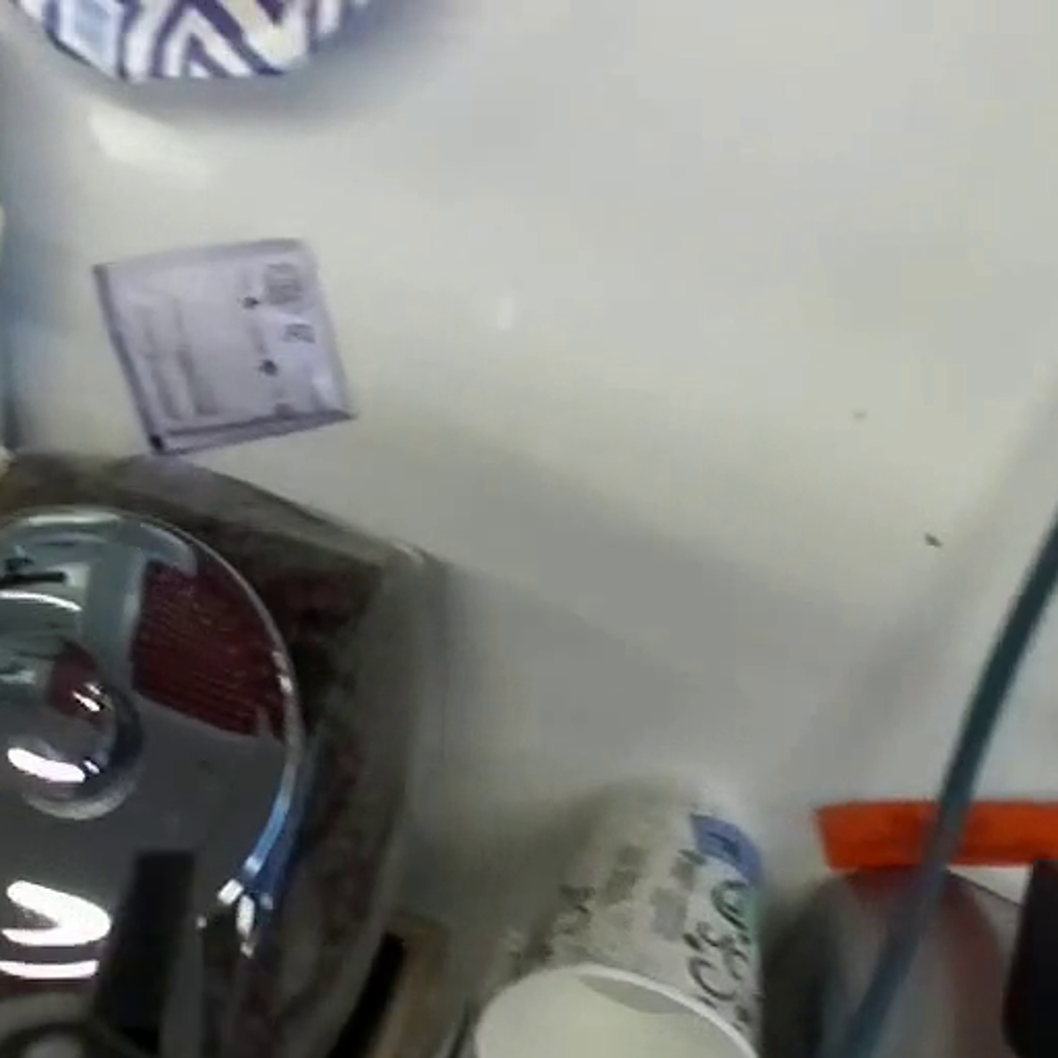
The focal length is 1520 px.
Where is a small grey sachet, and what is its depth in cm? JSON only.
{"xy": [224, 346], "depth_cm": 49.0}
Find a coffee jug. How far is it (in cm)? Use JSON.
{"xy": [63, 711], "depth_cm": 41.0}
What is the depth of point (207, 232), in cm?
47.1
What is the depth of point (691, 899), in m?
0.488
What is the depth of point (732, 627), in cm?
49.2
